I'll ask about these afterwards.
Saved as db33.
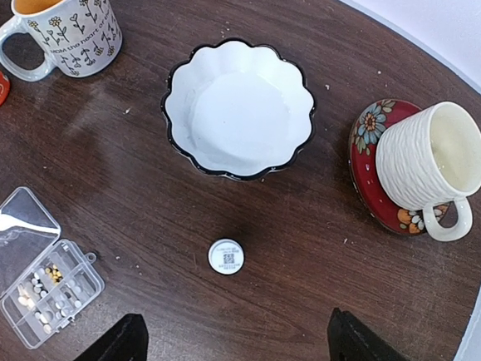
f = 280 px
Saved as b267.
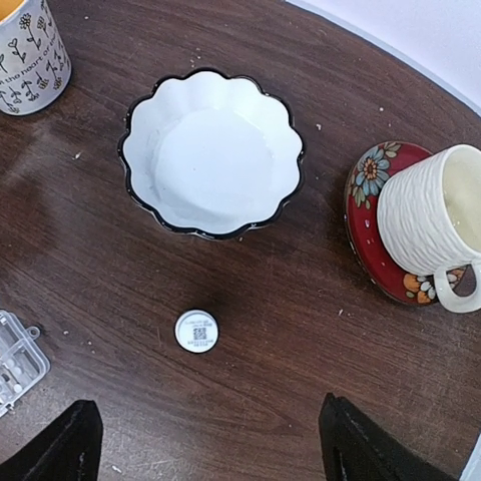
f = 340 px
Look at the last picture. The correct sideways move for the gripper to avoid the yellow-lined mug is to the right.
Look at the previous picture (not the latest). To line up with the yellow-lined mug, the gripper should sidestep left.
